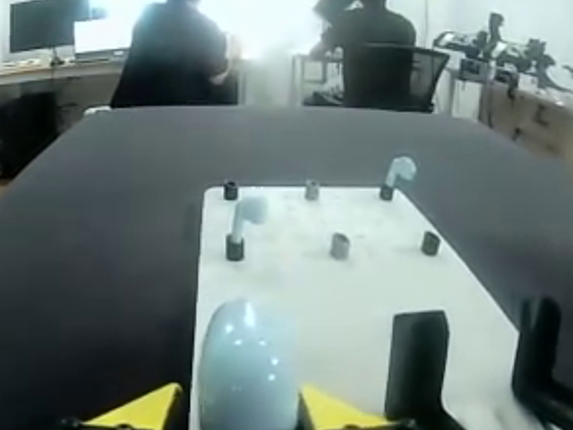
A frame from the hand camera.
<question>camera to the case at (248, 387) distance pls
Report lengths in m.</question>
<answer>0.085 metres</answer>
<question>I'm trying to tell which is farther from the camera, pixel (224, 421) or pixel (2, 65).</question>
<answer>pixel (2, 65)</answer>
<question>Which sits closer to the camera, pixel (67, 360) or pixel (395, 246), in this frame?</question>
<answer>pixel (67, 360)</answer>
